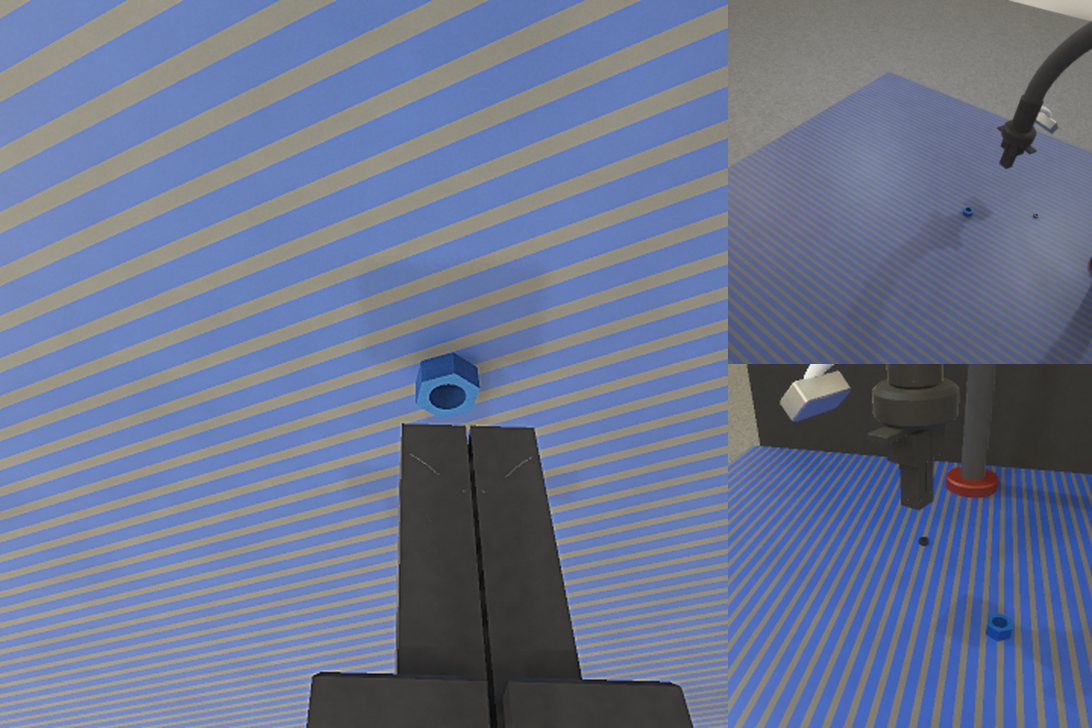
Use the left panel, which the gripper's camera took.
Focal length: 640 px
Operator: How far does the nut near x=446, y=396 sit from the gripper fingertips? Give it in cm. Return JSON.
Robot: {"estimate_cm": 16.3}
